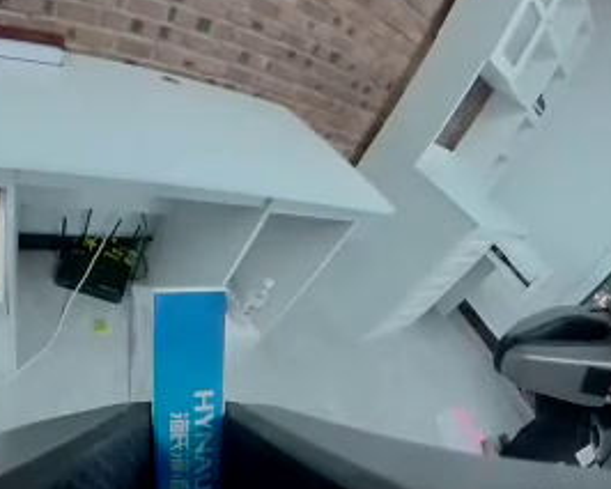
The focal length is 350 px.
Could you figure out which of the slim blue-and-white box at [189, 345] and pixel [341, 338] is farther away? That's pixel [341, 338].
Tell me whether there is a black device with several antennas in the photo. Yes, there is a black device with several antennas in the photo.
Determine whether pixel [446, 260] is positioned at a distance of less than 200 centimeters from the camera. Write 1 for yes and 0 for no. 1
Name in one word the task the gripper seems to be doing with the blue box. Grasping
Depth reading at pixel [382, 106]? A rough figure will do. Depth: 170 centimeters.
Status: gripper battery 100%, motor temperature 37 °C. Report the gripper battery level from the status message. The gripper battery level is 100%.
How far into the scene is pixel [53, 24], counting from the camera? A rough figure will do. It's 67 centimeters away.
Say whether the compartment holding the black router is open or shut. Open
